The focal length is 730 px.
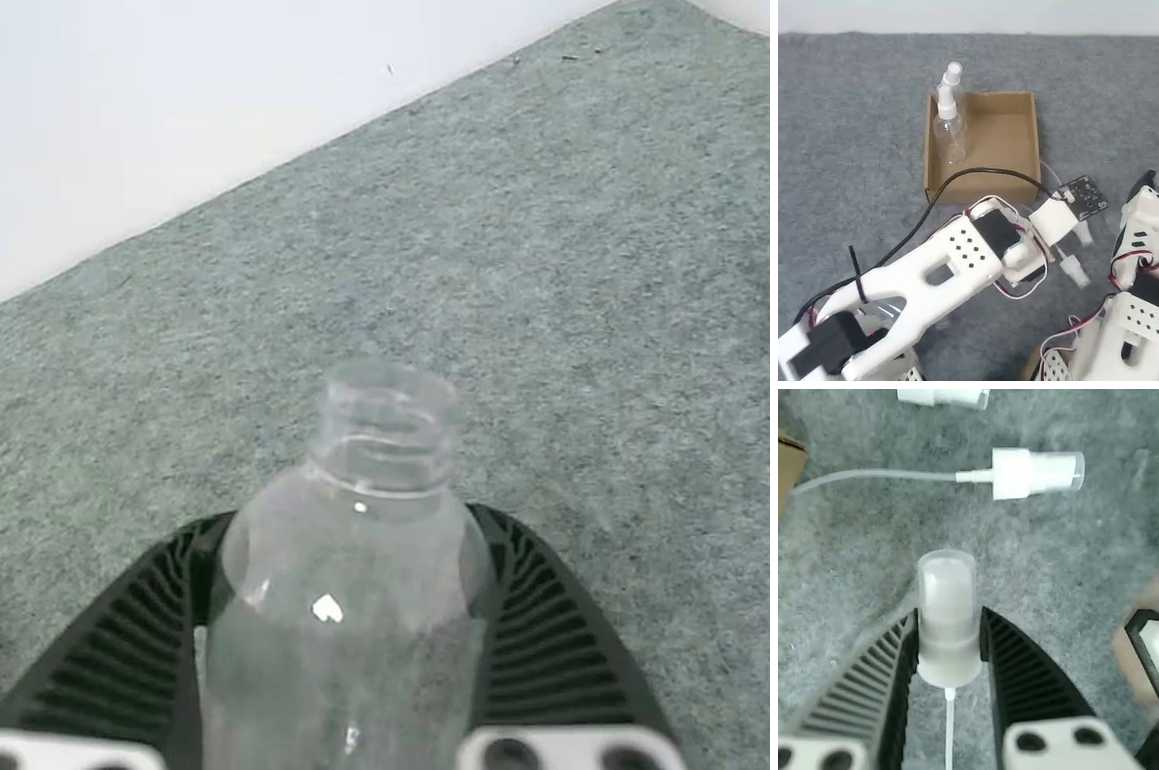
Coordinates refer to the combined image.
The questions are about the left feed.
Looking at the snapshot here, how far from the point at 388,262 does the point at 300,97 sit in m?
0.115

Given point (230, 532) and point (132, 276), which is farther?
point (132, 276)

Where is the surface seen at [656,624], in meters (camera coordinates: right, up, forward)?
(0.072, -0.064, 0.199)

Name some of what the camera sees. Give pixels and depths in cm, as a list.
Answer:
- open-necked bottle [344, 618]: 10.9 cm

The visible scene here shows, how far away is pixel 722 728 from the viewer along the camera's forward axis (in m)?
0.181

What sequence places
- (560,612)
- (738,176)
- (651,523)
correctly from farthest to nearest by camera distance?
(738,176), (651,523), (560,612)

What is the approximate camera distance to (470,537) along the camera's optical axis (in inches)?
4.70

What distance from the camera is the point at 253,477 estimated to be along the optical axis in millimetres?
251

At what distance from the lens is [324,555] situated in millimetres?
112

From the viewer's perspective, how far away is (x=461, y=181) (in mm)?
336

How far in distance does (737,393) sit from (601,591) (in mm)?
82

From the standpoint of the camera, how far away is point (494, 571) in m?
0.116

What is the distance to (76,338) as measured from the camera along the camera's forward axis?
0.319m

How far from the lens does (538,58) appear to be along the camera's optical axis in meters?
0.390

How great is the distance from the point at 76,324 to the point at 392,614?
0.868 feet

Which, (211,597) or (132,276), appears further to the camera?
(132,276)

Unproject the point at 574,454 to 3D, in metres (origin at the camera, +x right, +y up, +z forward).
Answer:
(0.060, -0.022, 0.237)

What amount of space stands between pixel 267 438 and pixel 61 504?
0.079m
